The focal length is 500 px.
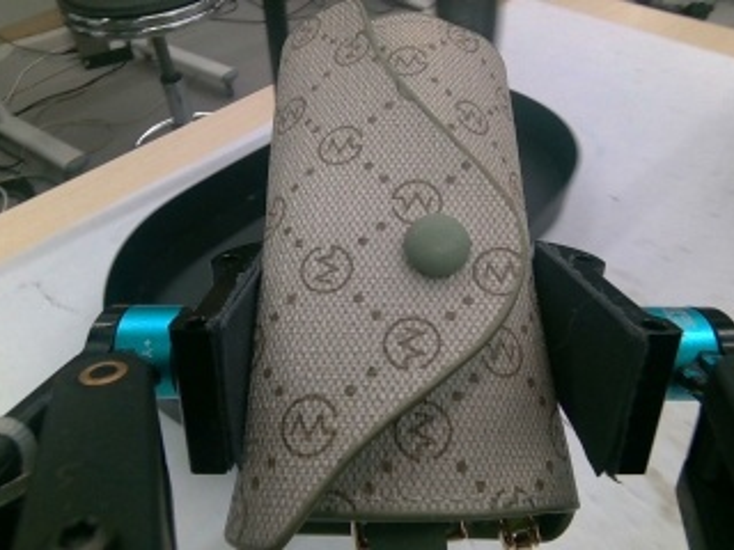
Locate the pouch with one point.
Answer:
[377,173]

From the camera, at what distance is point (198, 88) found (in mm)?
1675

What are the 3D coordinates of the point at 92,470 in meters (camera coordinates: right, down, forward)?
(-0.030, 0.021, 0.053)

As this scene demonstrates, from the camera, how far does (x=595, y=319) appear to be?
3.22 inches

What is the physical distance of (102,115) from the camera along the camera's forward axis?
158.0cm

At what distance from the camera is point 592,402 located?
82 mm

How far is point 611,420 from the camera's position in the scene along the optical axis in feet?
0.26

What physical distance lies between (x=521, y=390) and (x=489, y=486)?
0.02 metres

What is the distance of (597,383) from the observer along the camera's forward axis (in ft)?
0.27

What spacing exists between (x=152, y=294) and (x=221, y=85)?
156.0cm

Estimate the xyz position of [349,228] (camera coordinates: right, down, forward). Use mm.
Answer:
(-3, -8, 89)

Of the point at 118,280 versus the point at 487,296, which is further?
the point at 118,280

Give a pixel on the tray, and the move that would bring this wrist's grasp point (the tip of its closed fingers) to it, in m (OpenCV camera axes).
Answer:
[159,234], offset (-0.119, -0.029, 0.151)

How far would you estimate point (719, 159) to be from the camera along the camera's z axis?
0.34 m

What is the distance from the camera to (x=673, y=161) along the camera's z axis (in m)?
0.34

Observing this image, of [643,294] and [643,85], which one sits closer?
[643,294]

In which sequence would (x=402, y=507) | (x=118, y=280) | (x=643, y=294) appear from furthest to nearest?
(x=643, y=294)
(x=118, y=280)
(x=402, y=507)

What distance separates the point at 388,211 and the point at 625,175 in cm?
30.1

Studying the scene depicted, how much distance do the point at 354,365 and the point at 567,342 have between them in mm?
39
